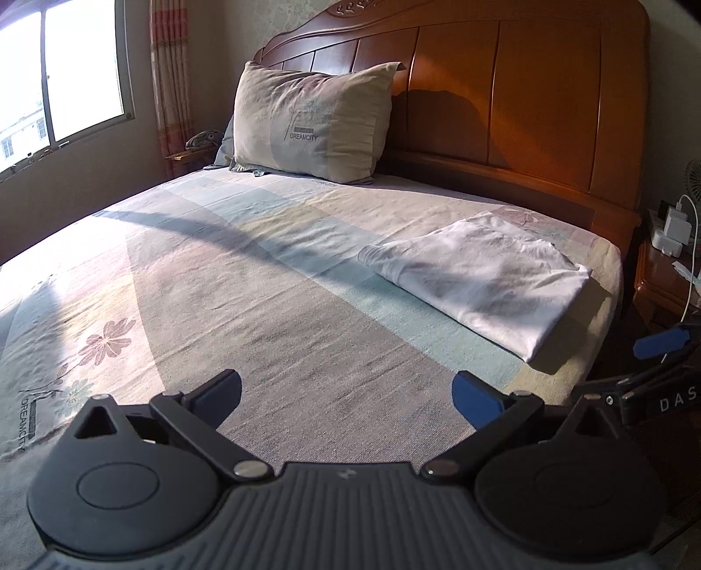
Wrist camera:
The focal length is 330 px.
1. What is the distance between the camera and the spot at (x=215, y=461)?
62 millimeters
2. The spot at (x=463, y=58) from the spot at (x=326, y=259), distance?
632 millimeters
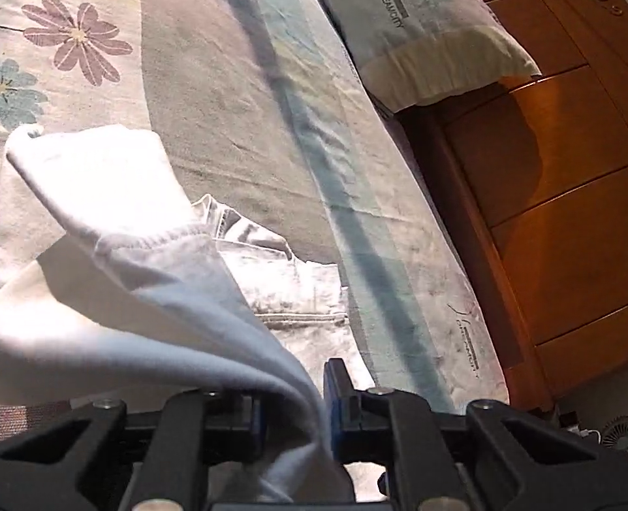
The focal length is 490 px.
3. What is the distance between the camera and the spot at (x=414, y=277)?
707 millimeters
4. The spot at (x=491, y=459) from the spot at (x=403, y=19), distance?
956 millimeters
